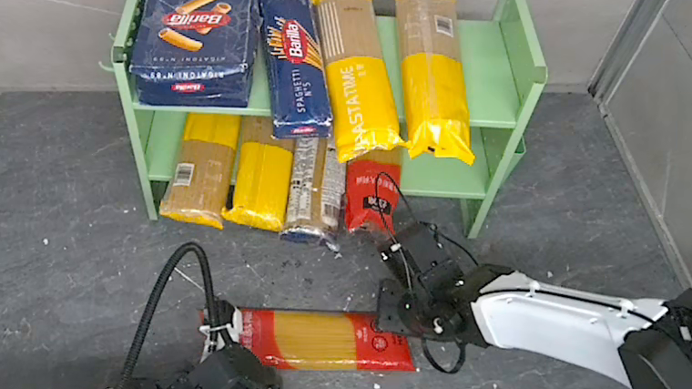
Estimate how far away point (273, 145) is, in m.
0.948
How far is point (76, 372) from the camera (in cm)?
90.5
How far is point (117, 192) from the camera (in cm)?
109.3
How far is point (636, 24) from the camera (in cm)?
111.8
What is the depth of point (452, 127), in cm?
76.8
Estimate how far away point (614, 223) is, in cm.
105.4
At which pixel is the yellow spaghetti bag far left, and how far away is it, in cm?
(197, 190), 90.2 cm
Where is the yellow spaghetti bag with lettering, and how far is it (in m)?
(365, 114), 0.778 m
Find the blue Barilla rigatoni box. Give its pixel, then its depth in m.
(195, 39), 0.826 m
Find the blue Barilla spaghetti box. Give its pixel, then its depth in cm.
(298, 72), 81.8 cm
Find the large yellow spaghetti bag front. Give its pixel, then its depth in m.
(262, 171), 0.920 m
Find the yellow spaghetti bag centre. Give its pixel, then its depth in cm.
(435, 91), 80.5 cm
